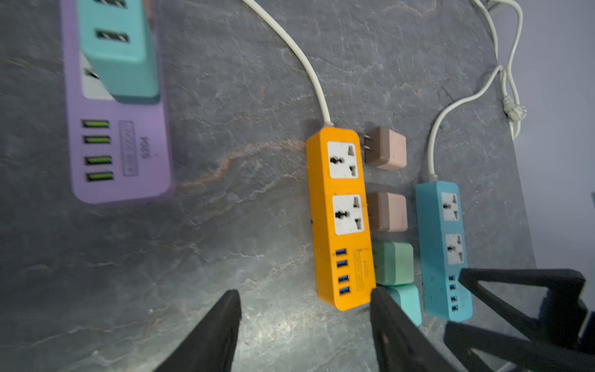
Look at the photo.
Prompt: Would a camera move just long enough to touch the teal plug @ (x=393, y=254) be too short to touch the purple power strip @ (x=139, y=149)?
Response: no

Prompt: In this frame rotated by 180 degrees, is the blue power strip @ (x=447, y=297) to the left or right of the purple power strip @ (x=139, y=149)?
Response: left

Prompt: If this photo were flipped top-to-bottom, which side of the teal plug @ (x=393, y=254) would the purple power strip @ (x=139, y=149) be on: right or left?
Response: left

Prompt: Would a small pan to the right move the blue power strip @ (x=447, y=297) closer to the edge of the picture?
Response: no

